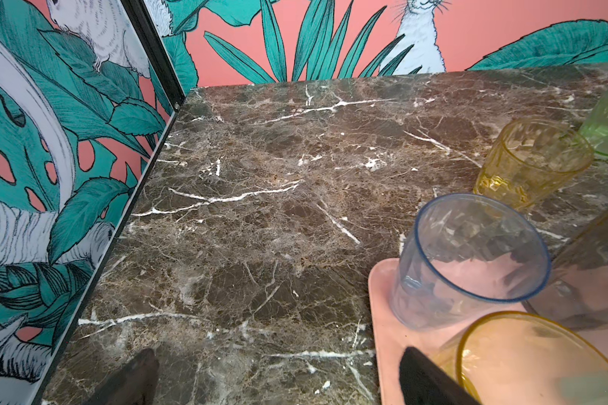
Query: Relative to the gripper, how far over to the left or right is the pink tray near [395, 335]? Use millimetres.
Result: 135 millimetres right
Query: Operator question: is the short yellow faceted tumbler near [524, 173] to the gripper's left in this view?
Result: No
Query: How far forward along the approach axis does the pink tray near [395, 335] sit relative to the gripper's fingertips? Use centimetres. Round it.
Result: 13 centimetres
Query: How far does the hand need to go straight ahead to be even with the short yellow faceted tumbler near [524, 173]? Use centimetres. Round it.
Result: 21 centimetres
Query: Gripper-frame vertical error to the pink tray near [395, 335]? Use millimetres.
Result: 149 millimetres down
